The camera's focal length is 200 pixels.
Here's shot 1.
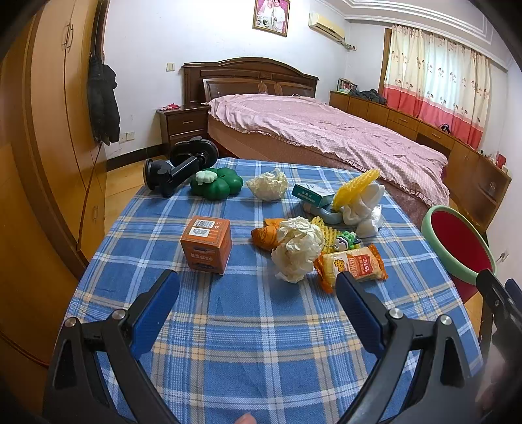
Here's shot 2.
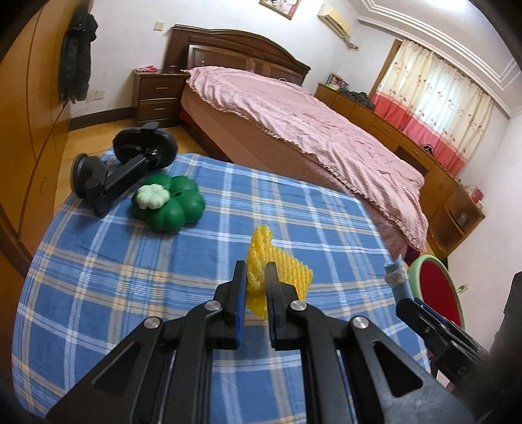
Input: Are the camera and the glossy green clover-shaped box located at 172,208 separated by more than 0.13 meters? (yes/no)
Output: yes
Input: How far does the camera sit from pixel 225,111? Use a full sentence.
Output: The camera sees pixel 225,111 at a depth of 1.10 meters.
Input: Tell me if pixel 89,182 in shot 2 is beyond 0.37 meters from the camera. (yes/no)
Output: no
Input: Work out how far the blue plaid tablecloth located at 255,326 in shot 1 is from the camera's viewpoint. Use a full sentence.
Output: From where the picture was taken, the blue plaid tablecloth located at 255,326 in shot 1 is about 0.18 meters away.
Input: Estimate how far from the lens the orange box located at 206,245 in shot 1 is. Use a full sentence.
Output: Relative to the camera, the orange box located at 206,245 in shot 1 sits at a depth of 0.19 meters.
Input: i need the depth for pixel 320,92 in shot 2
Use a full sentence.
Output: Along the camera's viewing axis, pixel 320,92 in shot 2 is 2.90 meters out.
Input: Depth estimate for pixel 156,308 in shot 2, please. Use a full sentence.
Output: The camera sees pixel 156,308 in shot 2 at a depth of 0.16 meters.
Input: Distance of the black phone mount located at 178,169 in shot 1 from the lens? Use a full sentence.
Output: The estimated depth of the black phone mount located at 178,169 in shot 1 from the camera is 0.34 meters.
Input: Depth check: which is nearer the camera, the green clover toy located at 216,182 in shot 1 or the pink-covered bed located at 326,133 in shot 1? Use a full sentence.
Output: Comparing how far the green clover toy located at 216,182 in shot 1 and the pink-covered bed located at 326,133 in shot 1 are from the camera, the nearer is the green clover toy.
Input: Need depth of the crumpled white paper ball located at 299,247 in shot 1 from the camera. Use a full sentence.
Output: Judging by eye, the crumpled white paper ball located at 299,247 in shot 1 is 0.19 meters from the camera.
